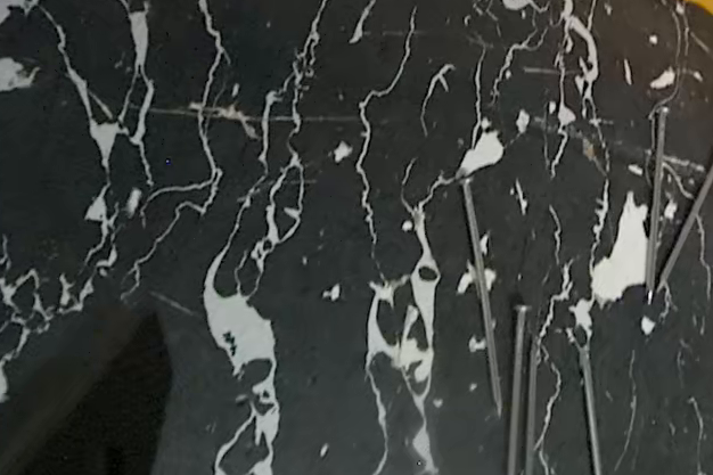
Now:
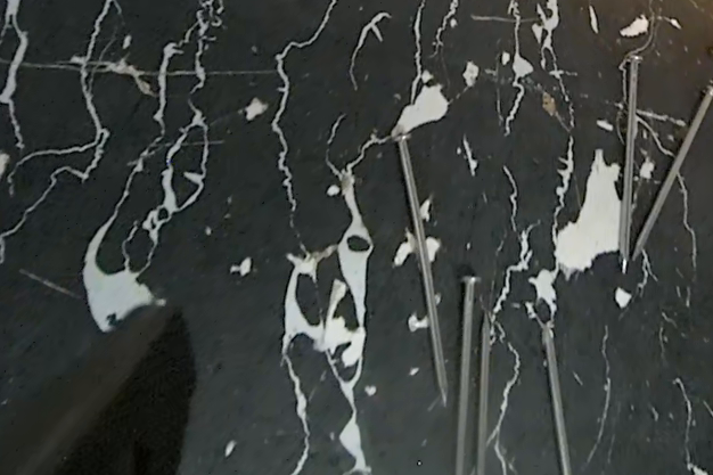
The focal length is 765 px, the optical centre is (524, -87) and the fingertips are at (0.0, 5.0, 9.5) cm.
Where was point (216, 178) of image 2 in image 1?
[311, 213]
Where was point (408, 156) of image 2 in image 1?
[470, 196]
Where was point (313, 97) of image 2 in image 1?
[390, 141]
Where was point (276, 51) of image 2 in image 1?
[359, 99]
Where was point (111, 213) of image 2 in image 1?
[224, 244]
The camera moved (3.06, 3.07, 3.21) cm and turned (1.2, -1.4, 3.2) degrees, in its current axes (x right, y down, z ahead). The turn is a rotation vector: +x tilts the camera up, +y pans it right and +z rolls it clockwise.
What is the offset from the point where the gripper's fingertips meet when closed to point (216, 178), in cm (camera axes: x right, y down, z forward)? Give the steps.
Match in image 1: (311, 213)
Lens distortion: small
Corrected for the turn = (311, 213) rotated by (-1.2, 1.4, -3.2) degrees = (347, 241)
Disparity in x = 347 − 216 = 131 px
Pixels from centre = 347 − 524 = -177 px
Depth = (focal length × move right − pixels from centre × move ahead) ÷ disparity = (765 × 3.06 − (-177) × 3.21) ÷ 131 = (2340.9 − (-568.17)) ÷ 131 = 2909.07 ÷ 131 = 22.2 cm
Right of the camera ≈ -8.9 cm
Down from the camera ≈ 7.2 cm
From the fingertips = (right, down, depth) − fingertips = (-8.9, 7.2, 22.2) − (0.0, 5.0, 9.5) = (-8.9, 2.2, 12.7) cm
Between the fingers? no
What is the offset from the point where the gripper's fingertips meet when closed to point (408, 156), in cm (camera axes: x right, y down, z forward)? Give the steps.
Match in image 1: (470, 196)
Lens distortion: small
Corrected for the turn = (470, 196) rotated by (-1.2, 1.4, -3.2) degrees = (505, 216)
Disparity in x = 505 − 408 = 97 px
Pixels from centre = 505 − 524 = -19 px
Depth = (focal length × move right − pixels from centre × move ahead) ÷ disparity = (765 × 3.06 − (-19) × 3.21) ÷ 97 = (2340.9 − (-60.99)) ÷ 97 = 2401.89 ÷ 97 = 24.8 cm
Right of the camera ≈ -3.8 cm
Down from the camera ≈ 7.3 cm
From the fingertips = (right, down, depth) − fingertips = (-3.8, 7.3, 24.8) − (0.0, 5.0, 9.5) = (-3.8, 2.3, 15.3) cm
Between the fingers? no
